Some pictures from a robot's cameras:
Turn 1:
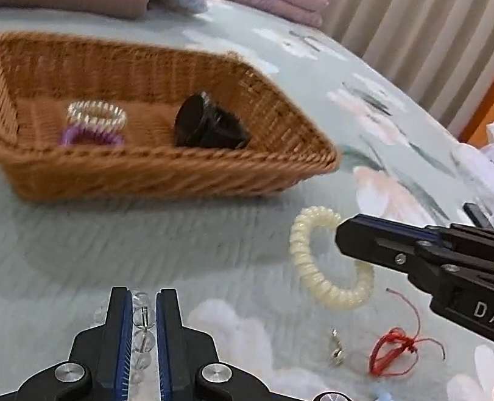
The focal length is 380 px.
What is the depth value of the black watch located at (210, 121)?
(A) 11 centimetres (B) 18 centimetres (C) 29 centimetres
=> C
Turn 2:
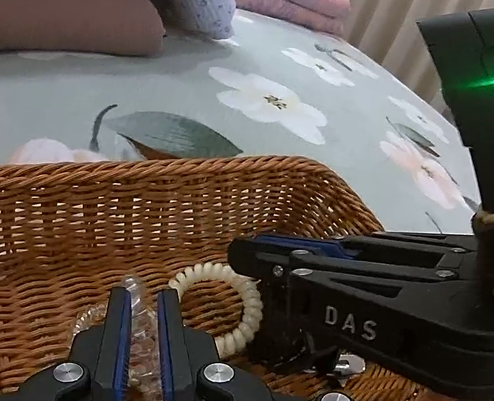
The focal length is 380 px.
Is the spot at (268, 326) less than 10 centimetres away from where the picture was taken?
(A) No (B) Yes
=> A
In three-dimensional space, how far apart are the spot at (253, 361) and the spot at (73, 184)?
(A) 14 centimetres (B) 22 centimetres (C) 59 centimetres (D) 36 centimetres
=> A
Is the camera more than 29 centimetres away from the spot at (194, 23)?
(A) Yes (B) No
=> A
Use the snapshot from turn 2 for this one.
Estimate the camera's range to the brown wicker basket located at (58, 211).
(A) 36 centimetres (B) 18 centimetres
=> B
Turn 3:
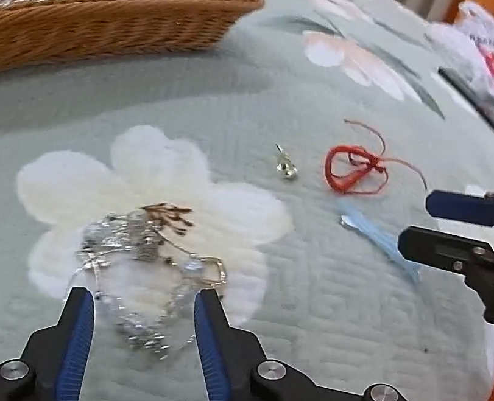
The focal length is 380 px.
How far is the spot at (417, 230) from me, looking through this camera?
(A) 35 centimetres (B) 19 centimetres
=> B
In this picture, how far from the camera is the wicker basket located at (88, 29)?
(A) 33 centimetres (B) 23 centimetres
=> B
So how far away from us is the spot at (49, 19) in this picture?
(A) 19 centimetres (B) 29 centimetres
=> A
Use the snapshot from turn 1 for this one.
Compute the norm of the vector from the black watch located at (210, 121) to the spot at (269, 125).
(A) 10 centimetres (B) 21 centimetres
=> A
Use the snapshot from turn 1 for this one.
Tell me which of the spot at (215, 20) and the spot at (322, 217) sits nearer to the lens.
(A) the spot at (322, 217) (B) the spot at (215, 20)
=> A
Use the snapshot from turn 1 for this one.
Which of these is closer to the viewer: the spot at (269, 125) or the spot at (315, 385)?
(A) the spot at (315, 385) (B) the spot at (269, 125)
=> A
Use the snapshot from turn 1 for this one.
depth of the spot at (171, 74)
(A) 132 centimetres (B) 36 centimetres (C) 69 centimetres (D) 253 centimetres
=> B
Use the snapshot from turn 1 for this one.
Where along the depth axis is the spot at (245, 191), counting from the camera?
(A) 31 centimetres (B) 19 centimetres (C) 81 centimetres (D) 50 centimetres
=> A
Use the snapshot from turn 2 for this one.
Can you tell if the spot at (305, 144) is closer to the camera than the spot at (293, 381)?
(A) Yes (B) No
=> B
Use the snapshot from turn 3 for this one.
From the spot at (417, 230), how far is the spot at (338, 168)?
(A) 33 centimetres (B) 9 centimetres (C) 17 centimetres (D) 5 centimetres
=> B
